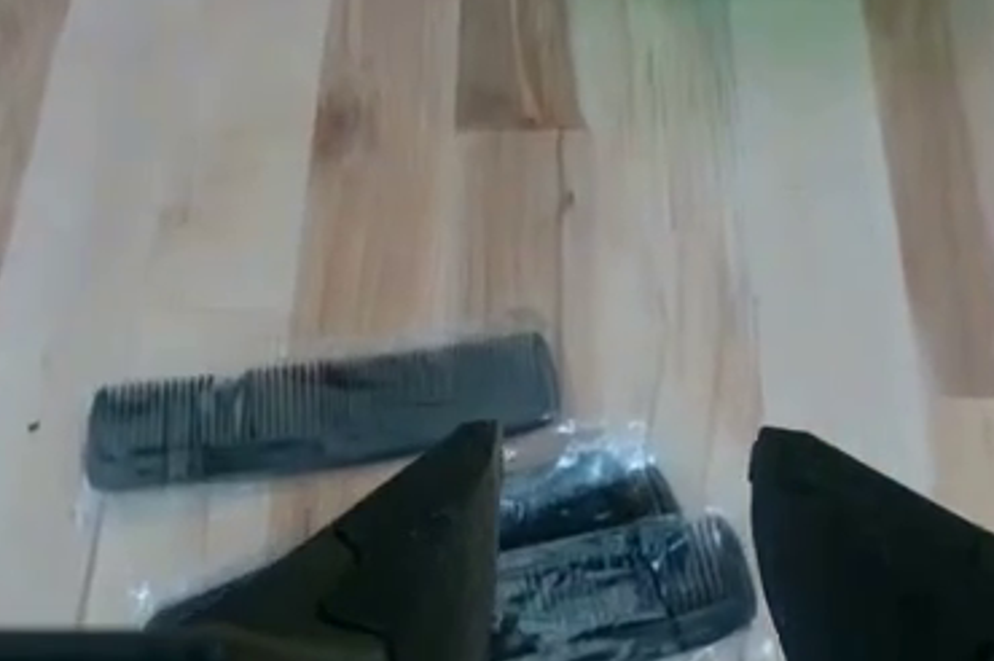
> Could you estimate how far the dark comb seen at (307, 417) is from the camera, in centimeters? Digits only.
23.4
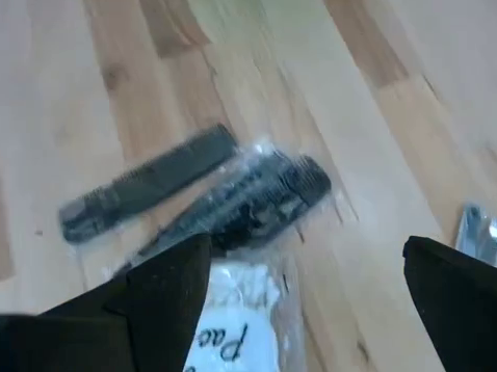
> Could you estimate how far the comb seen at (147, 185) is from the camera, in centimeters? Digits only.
22.4
